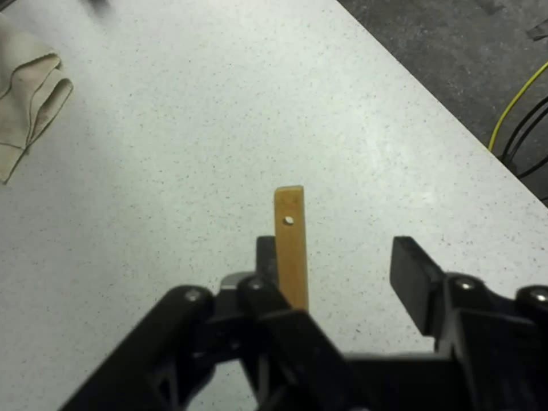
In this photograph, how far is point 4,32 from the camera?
45.4 centimetres

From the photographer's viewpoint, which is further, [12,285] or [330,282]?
[12,285]

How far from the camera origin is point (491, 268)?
30.5cm

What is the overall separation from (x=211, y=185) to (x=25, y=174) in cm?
20.7

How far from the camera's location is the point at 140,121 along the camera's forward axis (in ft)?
1.347

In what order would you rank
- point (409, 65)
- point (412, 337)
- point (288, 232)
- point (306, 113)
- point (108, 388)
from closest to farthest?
point (108, 388) → point (288, 232) → point (412, 337) → point (306, 113) → point (409, 65)

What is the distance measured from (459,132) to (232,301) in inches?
11.15

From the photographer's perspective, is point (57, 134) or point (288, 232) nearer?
point (288, 232)

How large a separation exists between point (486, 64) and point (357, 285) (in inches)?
47.69

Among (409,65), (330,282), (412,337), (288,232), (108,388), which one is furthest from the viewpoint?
(409,65)

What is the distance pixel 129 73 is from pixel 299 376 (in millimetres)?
420

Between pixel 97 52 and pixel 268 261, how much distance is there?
0.408m

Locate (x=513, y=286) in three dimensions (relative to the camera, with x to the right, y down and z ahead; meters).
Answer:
(0.166, 0.056, 0.299)

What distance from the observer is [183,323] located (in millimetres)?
105

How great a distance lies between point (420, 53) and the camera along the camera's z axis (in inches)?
52.13

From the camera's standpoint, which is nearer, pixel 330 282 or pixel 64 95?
pixel 330 282

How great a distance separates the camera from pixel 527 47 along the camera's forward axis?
1.267 m

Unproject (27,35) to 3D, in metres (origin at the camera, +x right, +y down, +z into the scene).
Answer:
(-0.273, -0.188, 0.452)

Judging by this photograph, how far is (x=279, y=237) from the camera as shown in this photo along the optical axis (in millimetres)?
185

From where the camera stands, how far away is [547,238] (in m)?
0.304

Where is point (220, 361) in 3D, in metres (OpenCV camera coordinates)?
(-0.015, 0.045, 0.119)

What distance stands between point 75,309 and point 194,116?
0.207m

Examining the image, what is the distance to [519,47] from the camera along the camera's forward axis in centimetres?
127.2
